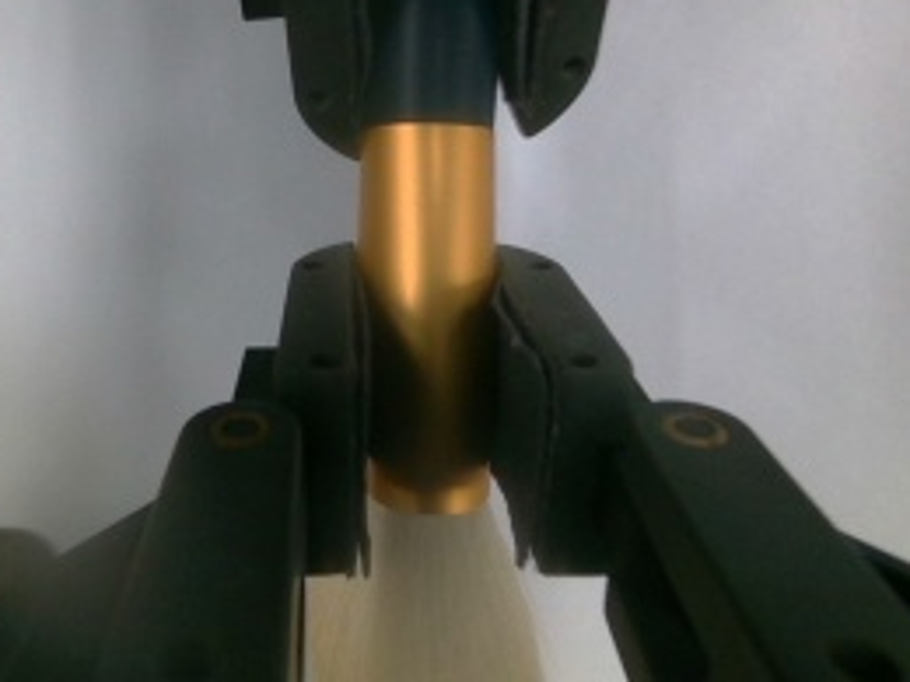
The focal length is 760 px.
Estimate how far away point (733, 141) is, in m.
0.151
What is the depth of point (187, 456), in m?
0.065
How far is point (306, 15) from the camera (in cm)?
7.5
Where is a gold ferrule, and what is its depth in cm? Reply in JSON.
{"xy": [428, 253], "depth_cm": 8.0}
